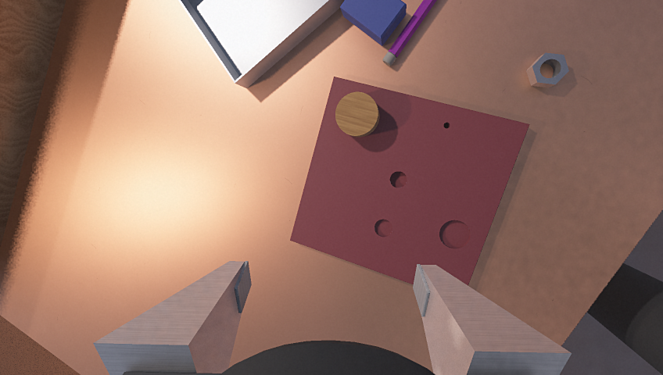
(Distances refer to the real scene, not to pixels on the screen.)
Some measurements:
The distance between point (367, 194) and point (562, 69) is 206 millimetres.
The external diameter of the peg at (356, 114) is 41 millimetres.
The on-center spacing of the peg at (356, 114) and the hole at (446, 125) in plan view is 86 millimetres.
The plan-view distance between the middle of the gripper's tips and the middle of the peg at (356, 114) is 95 millimetres.
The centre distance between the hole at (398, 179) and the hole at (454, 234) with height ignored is 78 millimetres.
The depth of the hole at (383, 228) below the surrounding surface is 4 millimetres.
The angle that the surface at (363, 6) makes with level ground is 0 degrees.
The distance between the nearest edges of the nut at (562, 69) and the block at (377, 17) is 126 millimetres.
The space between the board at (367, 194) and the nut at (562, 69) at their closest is 36 millimetres.
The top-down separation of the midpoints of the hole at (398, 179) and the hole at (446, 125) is 70 millimetres.
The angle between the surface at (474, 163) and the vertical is 90 degrees.
